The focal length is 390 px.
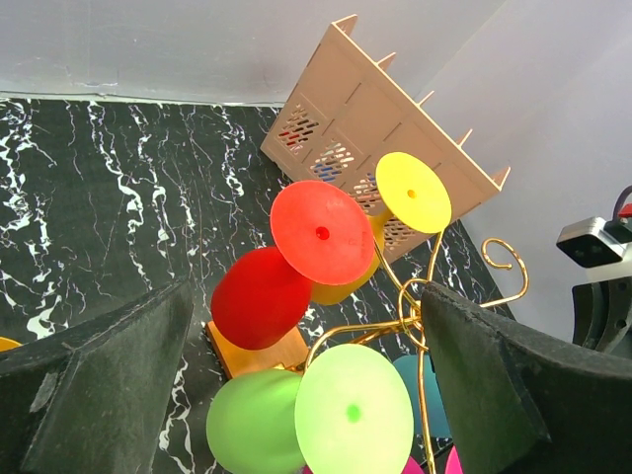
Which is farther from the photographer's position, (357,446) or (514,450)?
(357,446)

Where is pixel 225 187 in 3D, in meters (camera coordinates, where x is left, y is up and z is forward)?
(0.140, 0.088, 0.651)

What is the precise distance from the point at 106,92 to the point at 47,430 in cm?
68.3

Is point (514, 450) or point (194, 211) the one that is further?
point (194, 211)

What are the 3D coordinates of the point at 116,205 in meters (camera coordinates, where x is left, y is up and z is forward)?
(0.275, 0.048, 0.549)

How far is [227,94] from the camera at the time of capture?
74.1cm

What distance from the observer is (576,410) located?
6.1cm

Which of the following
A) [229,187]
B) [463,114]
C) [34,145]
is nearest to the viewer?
[34,145]

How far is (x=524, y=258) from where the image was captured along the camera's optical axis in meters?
0.853

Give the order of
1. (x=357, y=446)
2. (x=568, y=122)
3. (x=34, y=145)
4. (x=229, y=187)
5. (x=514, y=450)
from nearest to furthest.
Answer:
1. (x=514, y=450)
2. (x=357, y=446)
3. (x=34, y=145)
4. (x=229, y=187)
5. (x=568, y=122)

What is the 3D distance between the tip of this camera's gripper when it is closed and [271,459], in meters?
0.165

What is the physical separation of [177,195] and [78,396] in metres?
0.559

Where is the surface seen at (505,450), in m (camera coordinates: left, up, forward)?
(-0.043, -0.046, 0.083)

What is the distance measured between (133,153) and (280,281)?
1.393 feet

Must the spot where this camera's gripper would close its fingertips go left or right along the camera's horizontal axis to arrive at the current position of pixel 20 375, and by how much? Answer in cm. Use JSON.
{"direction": "left", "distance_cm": 4.5}

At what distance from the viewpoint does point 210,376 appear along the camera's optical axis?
19.82 inches

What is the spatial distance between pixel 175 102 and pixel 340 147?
309mm

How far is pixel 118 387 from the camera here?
9.3 centimetres

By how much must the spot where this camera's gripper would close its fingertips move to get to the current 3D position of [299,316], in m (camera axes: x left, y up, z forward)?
(0.006, -0.049, 0.195)

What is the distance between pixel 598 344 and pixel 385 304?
402 mm

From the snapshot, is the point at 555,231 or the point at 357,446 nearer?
the point at 357,446

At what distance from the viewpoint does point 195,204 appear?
23.96 inches

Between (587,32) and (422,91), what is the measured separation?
1.248 ft

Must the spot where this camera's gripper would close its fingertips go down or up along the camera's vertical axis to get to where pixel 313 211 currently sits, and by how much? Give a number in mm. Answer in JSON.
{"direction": "up", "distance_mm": 37}

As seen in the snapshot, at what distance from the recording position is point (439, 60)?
0.934 m

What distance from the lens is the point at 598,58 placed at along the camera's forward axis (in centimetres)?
69.4

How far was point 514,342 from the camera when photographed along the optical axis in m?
0.084
